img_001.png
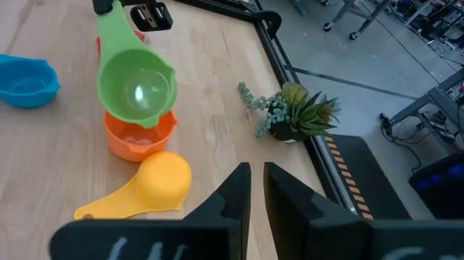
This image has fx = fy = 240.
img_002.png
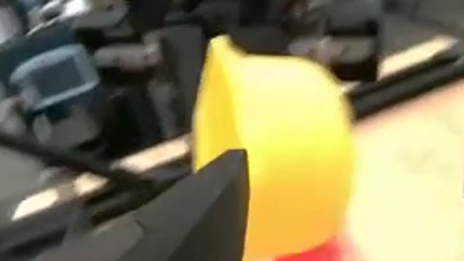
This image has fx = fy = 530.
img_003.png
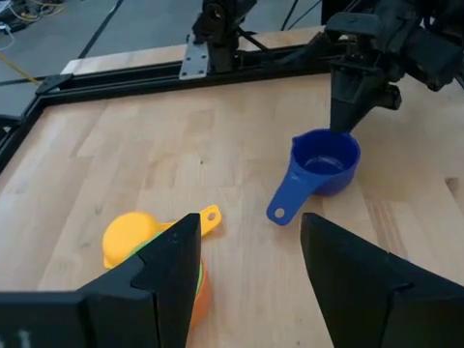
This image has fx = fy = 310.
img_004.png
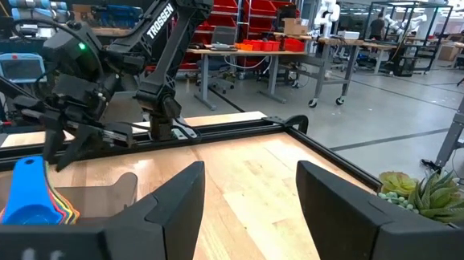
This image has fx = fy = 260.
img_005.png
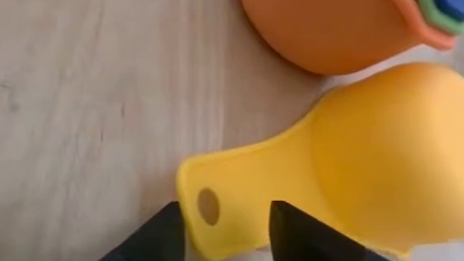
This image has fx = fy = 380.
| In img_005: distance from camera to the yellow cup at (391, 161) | 0.12 meters |
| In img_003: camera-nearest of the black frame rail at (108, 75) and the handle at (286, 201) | The handle |
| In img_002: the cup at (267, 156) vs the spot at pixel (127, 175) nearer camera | The cup at (267, 156) |
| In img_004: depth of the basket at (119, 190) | 0.47 meters |
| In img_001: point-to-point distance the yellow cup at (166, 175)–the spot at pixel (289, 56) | 2.46 meters |
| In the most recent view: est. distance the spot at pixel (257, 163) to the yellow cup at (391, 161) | 0.04 meters |
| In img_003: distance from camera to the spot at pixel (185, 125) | 0.50 meters |
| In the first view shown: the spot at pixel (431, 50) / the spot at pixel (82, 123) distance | 6.72 meters |
